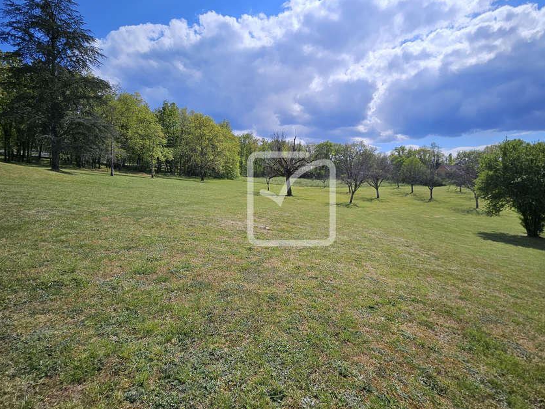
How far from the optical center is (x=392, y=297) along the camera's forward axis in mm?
6185

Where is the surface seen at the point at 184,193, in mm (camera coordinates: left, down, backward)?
(8482, -1140, -23602)

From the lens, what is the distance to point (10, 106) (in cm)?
2762

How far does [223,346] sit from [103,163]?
68.9 m

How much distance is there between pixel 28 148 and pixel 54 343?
59747 millimetres

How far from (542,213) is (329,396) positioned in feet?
91.8

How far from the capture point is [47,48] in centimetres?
2719

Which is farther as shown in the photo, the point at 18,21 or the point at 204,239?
the point at 18,21

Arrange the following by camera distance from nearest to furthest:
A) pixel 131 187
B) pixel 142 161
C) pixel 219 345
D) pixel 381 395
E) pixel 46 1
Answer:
pixel 381 395
pixel 219 345
pixel 131 187
pixel 46 1
pixel 142 161

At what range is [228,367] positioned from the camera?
12.4ft

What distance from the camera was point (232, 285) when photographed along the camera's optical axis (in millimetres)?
6316

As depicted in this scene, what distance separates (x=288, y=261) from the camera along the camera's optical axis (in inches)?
335

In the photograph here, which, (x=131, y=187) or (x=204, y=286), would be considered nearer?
(x=204, y=286)

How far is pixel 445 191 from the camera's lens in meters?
57.8

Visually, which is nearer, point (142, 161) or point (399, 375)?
point (399, 375)

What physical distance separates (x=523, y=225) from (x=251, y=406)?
1168 inches

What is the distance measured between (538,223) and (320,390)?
2850 centimetres

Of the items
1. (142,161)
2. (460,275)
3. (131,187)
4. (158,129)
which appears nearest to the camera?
(460,275)

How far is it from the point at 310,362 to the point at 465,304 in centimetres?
515

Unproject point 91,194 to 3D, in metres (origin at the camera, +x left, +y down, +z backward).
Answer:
(11.71, -0.72, -16.17)

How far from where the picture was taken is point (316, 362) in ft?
12.9

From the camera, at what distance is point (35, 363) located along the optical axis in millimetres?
3650

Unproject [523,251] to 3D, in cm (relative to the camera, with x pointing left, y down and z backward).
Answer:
(-1663, 310, -1364)
